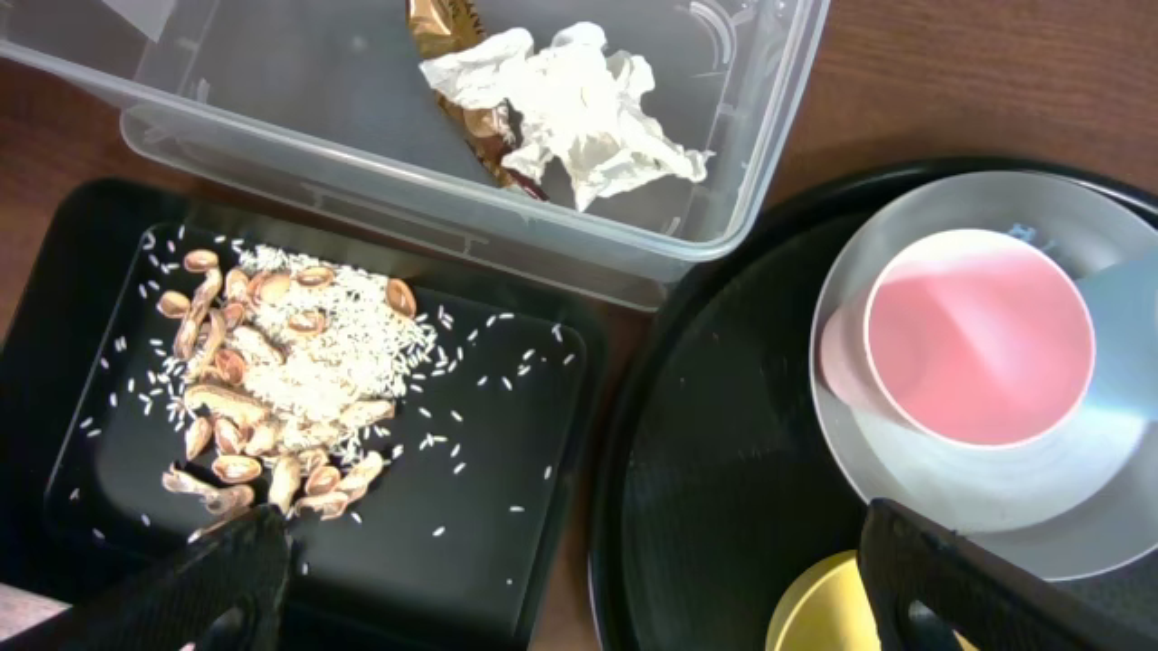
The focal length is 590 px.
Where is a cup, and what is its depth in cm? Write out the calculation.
Pixel: (1119, 290)
Endpoints: (1117, 264), (1117, 411)
Size in pixels = 411 - 264 = 147 px
Physical size ~ 7.1 cm
Depth = focal length * physical size / size in pixels = 590 * 7.1 / 147 = 28.5 cm
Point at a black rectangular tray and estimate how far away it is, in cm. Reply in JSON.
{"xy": [408, 588], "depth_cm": 28.0}
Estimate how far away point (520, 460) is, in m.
0.289
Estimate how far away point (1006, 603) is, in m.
0.064
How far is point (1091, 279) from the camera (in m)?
0.284
